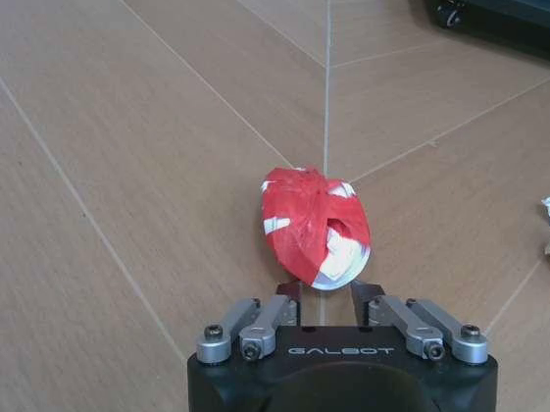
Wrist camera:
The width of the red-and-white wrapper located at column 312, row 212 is 0.060 m.
